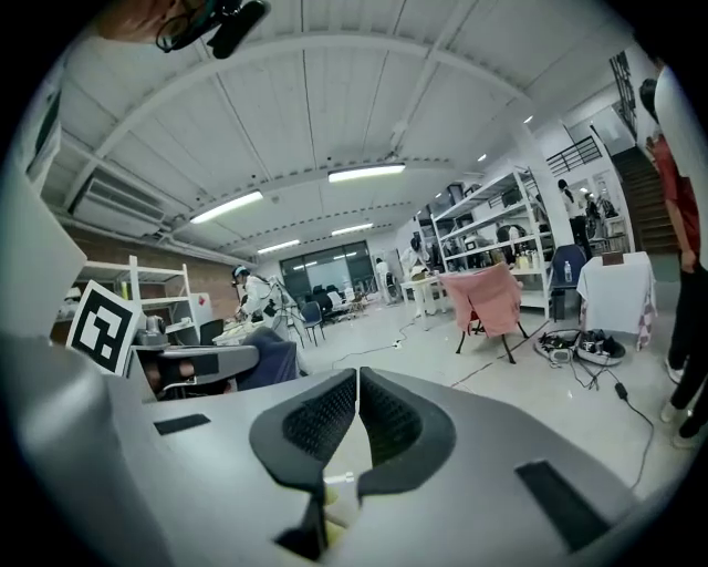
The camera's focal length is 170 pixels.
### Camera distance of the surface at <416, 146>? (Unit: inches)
Roughly 92.4 inches.

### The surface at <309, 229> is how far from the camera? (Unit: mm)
That's 4845 millimeters.

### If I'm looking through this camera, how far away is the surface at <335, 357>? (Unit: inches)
99.3 inches, roughly.

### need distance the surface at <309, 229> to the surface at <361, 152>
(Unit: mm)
Estimated: 3015 millimeters.

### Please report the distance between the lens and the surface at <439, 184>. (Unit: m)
Its depth is about 3.753 meters.

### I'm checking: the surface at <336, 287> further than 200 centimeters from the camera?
Yes.

